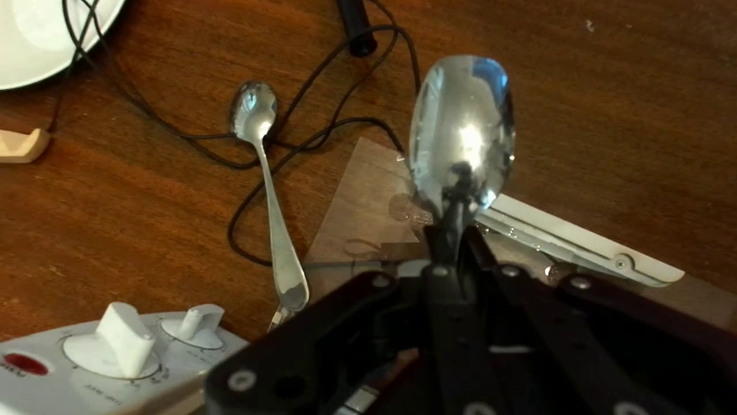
the oven knobs located at (123,340) or the surface at (240,392) nearer to camera

the surface at (240,392)

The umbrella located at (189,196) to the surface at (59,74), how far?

not found

Find a silver spoon. Give the pixel, then the depth in cm.

(463,127), 14.9 centimetres

The surface at (357,113) is how far from the camera?

35.2 centimetres

